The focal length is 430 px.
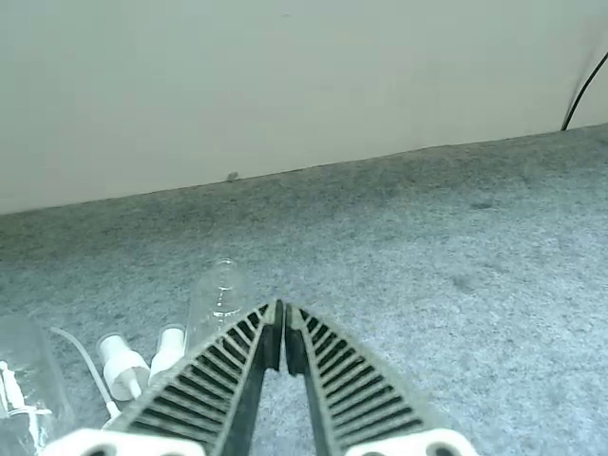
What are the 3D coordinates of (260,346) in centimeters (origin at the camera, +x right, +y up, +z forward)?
(-1.5, -3.2, 11.5)

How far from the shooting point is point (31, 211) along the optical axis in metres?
0.433

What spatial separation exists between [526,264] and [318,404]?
276mm

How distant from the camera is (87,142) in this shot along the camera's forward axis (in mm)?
410

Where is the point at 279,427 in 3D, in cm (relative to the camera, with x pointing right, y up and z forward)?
(-1.8, -10.4, 22.5)

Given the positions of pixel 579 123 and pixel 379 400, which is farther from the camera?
pixel 579 123

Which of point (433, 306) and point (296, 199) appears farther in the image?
point (296, 199)

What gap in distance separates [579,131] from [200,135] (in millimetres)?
429

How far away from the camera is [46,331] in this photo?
0.295m

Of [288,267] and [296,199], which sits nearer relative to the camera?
[288,267]

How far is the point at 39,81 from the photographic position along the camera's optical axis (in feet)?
1.219

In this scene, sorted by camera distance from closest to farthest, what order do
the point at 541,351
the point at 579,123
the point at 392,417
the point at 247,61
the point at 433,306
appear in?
the point at 392,417 < the point at 541,351 < the point at 433,306 < the point at 247,61 < the point at 579,123

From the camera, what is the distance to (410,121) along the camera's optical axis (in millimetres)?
462

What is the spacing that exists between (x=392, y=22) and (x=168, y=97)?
220mm

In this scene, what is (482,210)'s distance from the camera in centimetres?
38.1

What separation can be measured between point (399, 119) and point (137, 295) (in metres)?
0.311

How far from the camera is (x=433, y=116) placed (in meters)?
0.464

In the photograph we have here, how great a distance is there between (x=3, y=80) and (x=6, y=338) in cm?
22.3

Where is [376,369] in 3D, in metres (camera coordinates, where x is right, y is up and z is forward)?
(0.014, -0.032, 0.096)

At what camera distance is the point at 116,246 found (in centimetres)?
37.3

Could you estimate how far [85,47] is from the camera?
36.3cm

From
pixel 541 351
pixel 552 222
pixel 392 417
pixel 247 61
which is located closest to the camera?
pixel 392 417

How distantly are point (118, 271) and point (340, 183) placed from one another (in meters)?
0.220
